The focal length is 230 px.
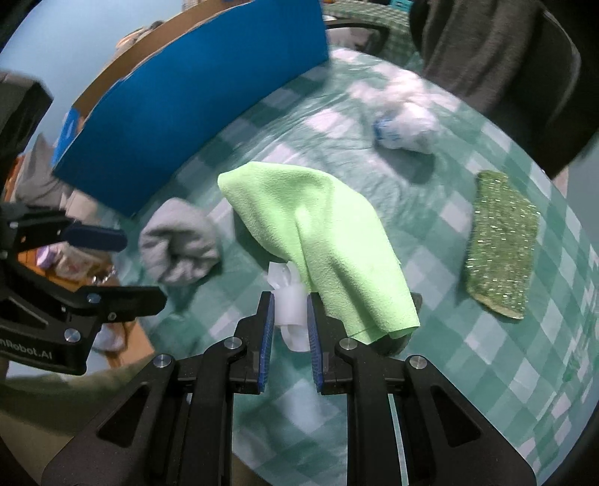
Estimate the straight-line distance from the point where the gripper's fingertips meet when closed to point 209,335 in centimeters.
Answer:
7.2

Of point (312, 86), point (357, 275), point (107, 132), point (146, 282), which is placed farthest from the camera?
point (312, 86)

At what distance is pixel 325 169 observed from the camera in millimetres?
171

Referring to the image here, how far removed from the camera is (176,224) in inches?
5.31

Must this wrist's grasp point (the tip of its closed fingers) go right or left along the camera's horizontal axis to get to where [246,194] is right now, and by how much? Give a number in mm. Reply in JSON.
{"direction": "left", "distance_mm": 26}

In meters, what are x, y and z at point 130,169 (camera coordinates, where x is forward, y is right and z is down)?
(0.167, -0.145, -0.066)

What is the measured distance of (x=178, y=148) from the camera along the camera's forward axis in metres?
0.192

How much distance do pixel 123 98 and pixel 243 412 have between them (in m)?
0.248

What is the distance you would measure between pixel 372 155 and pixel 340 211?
94 millimetres

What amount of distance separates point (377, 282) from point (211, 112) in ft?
0.672

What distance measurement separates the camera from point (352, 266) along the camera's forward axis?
0.302 ft

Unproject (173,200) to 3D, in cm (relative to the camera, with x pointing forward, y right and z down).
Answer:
(15.2, -8.6, -3.0)

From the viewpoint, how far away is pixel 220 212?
180 mm

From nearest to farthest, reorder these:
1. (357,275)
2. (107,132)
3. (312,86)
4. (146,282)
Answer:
(357,275), (107,132), (146,282), (312,86)

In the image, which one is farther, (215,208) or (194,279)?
(215,208)

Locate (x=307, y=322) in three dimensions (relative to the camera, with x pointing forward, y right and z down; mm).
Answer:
(114, 9, 41)

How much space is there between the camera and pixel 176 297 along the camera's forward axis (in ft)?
0.547

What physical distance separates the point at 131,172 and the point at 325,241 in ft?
0.612

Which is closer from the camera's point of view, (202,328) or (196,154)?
(202,328)

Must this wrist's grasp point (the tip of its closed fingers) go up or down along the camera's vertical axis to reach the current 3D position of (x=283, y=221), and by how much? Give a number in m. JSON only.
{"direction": "up", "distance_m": 0.048}

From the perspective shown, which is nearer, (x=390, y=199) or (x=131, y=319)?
(x=131, y=319)

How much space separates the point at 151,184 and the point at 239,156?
9.6 centimetres

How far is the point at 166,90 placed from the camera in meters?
0.137

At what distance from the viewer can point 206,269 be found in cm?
15.9

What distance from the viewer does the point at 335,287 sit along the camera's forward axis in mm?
100

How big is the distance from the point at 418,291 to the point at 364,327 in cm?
6.4

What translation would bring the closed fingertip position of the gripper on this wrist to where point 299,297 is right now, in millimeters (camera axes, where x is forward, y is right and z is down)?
(-14, 4, -9)
